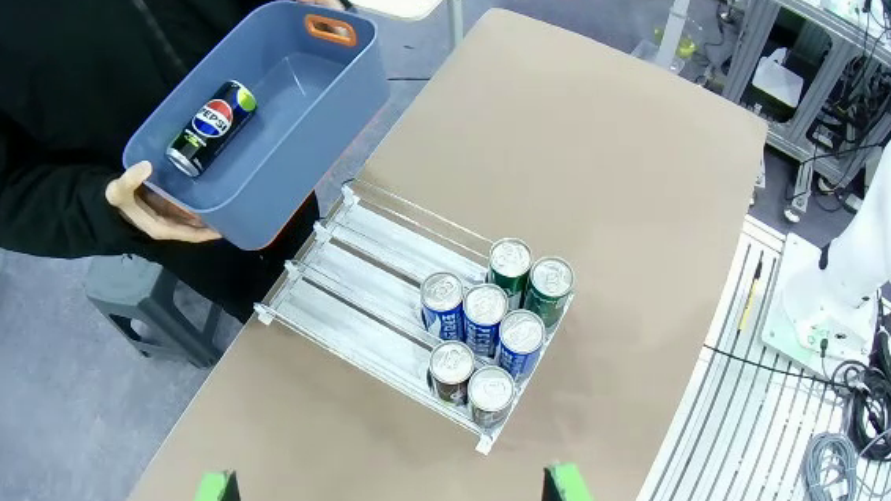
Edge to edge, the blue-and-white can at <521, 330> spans 1.8 inches.
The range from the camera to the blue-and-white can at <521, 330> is 24.3 inches.
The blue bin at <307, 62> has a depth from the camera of 26.9 inches.
